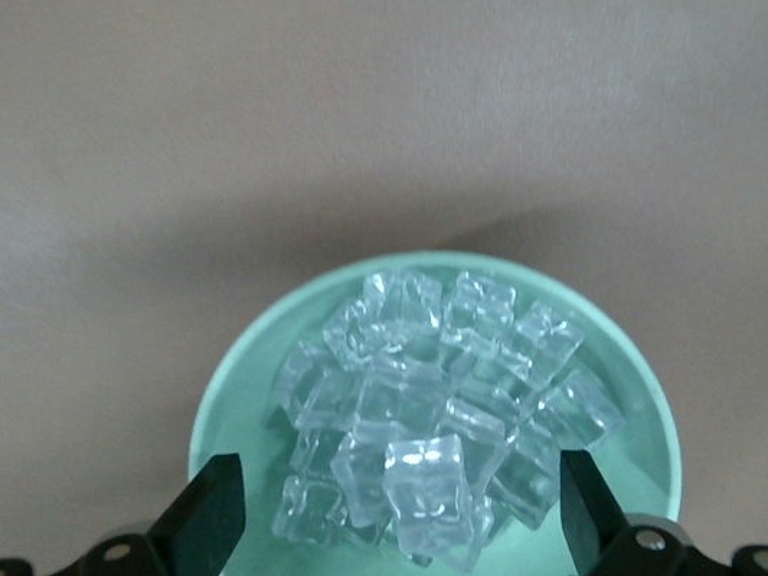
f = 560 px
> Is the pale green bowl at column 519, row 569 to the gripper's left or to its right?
Right
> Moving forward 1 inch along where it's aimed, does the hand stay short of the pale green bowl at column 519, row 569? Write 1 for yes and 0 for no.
0
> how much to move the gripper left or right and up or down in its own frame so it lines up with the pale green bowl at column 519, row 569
3.8 cm right, 4.4 cm down
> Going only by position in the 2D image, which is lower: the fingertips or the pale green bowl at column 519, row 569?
The pale green bowl at column 519, row 569
